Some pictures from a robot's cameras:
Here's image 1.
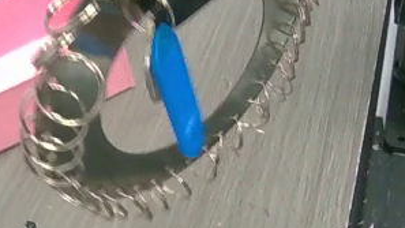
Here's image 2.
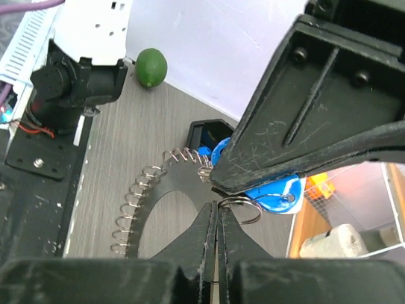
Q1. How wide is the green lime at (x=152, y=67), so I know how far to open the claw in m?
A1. 0.064 metres

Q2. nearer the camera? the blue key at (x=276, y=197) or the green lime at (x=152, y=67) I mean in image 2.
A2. the blue key

